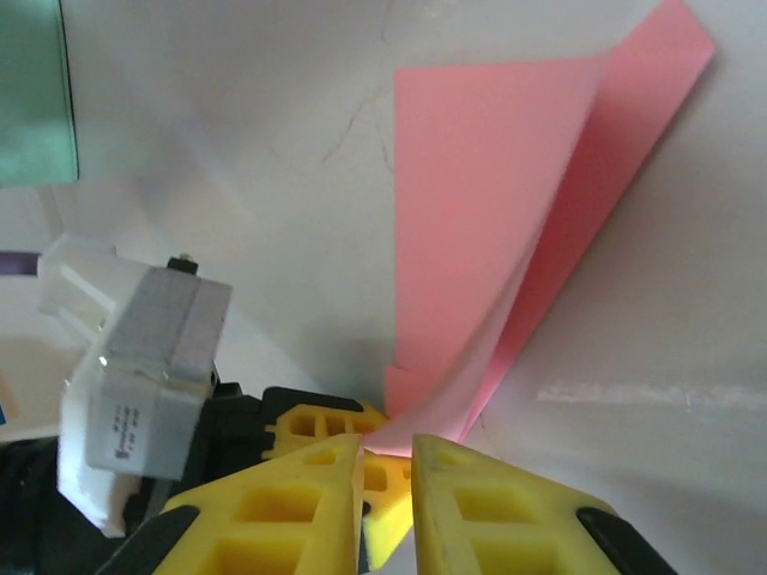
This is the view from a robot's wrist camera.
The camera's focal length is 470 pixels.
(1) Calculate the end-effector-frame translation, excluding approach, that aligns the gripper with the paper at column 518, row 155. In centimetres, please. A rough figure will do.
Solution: Right by 3 cm, then up by 5 cm
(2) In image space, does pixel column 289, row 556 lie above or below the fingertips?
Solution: Below
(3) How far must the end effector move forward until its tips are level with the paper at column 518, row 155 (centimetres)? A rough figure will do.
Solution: 6 cm
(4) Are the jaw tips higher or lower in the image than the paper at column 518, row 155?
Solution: Lower
